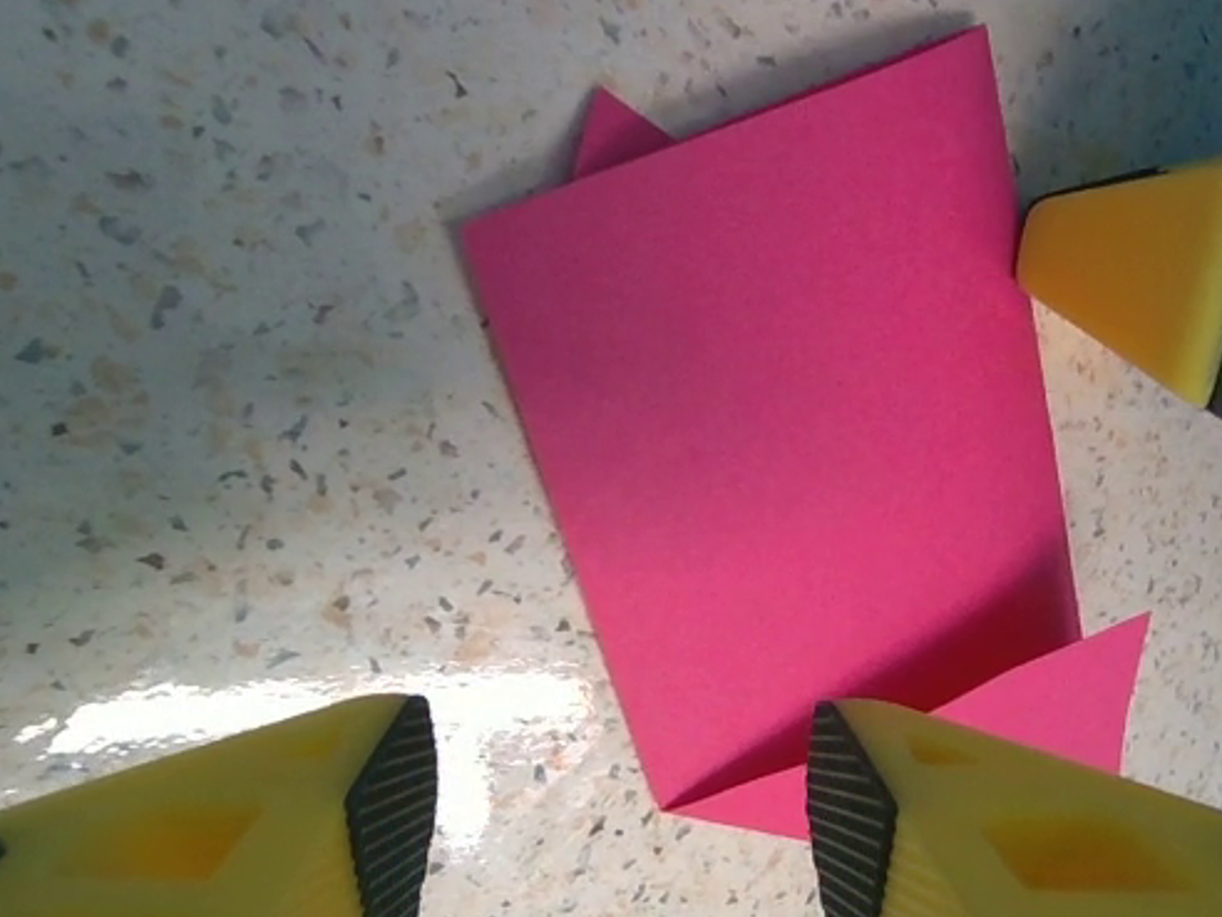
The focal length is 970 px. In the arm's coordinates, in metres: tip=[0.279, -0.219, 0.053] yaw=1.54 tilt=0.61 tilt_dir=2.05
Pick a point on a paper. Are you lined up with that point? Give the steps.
Paper: at (766, 324)
Spot straight below the gripper: (454, 590)
Gap right in the image: about 0.049 m
Gap up in the image: about 0.033 m
Image right, in the arm's axes = (cos(yaw), sin(yaw)) = (cos(1.54), sin(1.54)) = (0.031, 1.000)
Image up, in the arm's axes = (-sin(yaw), cos(yaw)) = (-1.000, 0.031)
Move = gap right * image right + gap up * image up = 0.049 * (0.031, 1.000) + 0.033 * (-1.000, 0.031) = (-0.031, 0.050) m
Target = tip + move = (0.279, -0.219) + (-0.031, 0.050) = (0.248, -0.169) m
Distance to move = sqrt((-0.031)^2 + 0.050^2) = 0.059 m
Lined up (within 0.02 m)? 0.059 >= 0.02, so no
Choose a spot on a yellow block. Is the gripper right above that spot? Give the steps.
Yellow block: at (1141, 262)
Spot straight below the gripper: (454, 590)
Gap right in the image: about 0.096 m
Gap up in the image: about 0.042 m
Image right, in the arm's axes = (cos(yaw), sin(yaw)) = (cos(1.54), sin(1.54)) = (0.031, 1.000)
Image up, in the arm's axes = (-sin(yaw), cos(yaw)) = (-1.000, 0.031)
Move = gap right * image right + gap up * image up = 0.096 * (0.031, 1.000) + 0.042 * (-1.000, 0.031) = (-0.039, 0.097) m
Target = tip + move = (0.279, -0.219) + (-0.039, 0.097) = (0.240, -0.122) m
Distance to move = sqrt((-0.039)^2 + 0.097^2) = 0.105 m
Lined up (within 0.02 m)? 0.105 >= 0.02, so no
